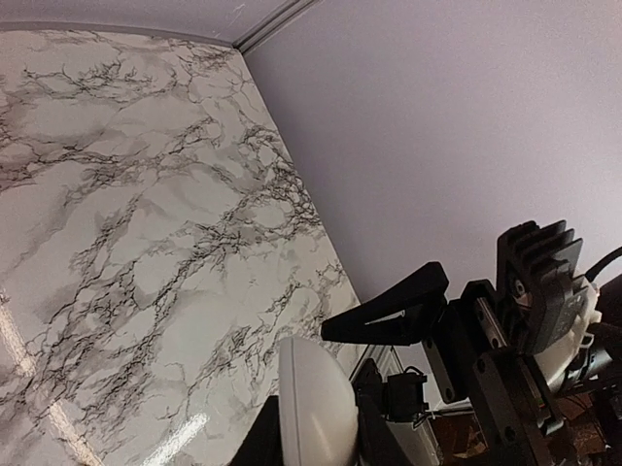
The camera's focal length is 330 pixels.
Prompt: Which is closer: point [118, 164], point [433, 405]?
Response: Point [118, 164]

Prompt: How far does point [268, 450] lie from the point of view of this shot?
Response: 6.4 centimetres

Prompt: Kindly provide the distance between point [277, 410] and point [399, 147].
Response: 59.1 centimetres

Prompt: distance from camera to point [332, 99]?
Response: 62.6 centimetres

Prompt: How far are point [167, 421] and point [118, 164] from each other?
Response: 30.0 centimetres

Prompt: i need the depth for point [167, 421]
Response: 29.2 centimetres

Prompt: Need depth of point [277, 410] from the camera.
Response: 8.1 centimetres

